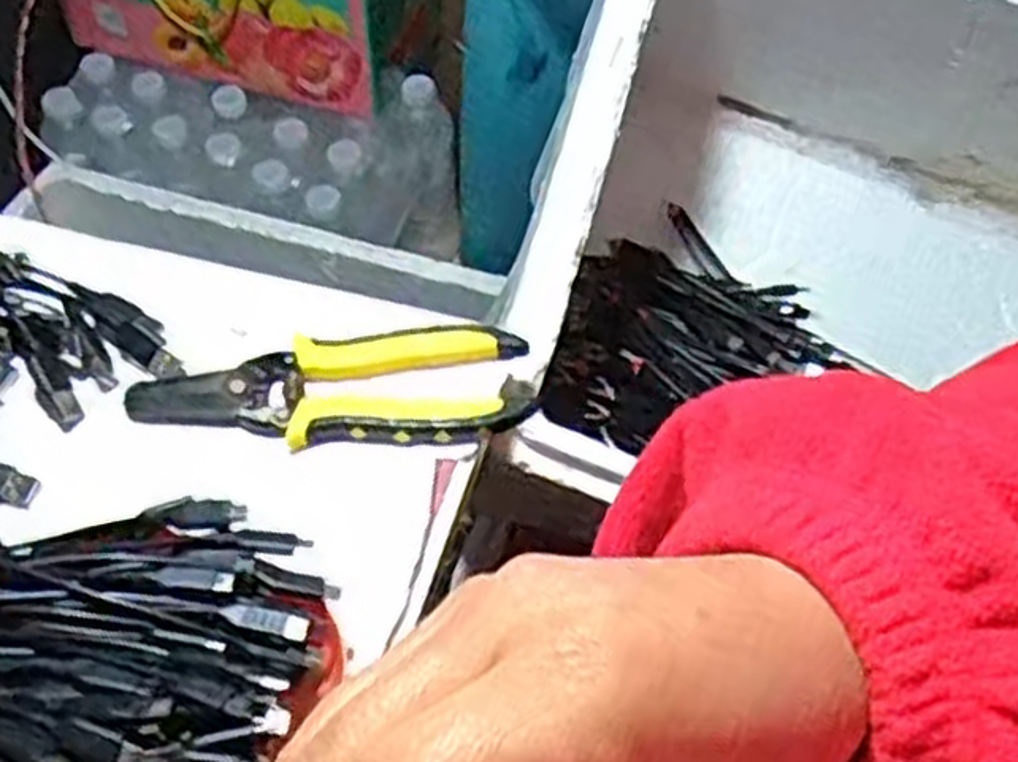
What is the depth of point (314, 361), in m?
0.477
